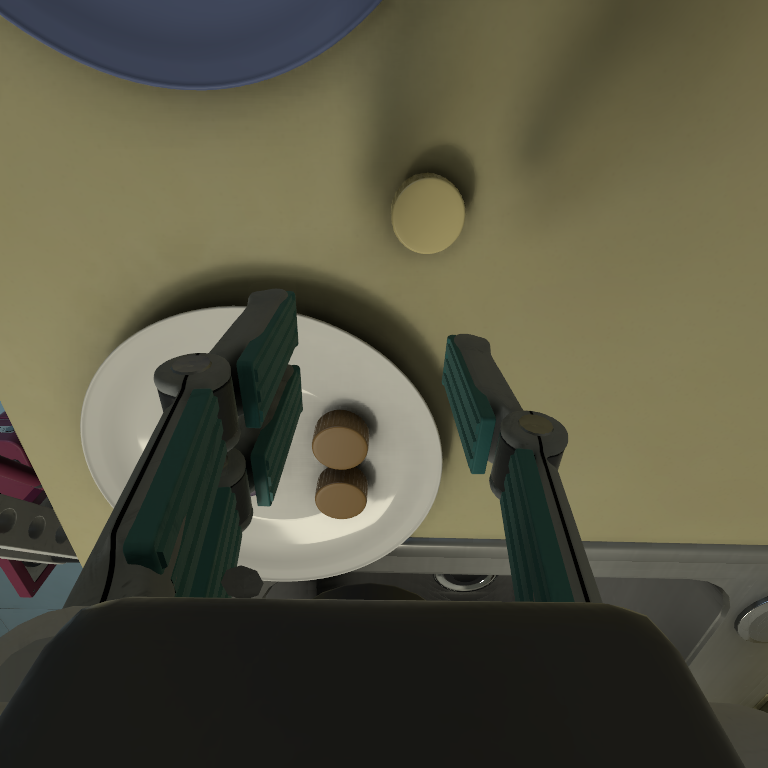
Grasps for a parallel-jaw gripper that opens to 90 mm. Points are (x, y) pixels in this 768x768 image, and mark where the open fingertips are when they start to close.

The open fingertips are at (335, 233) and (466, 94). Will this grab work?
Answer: No

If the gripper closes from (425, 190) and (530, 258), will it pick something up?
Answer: No

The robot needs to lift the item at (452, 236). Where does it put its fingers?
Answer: [[373, 241], [481, 178]]

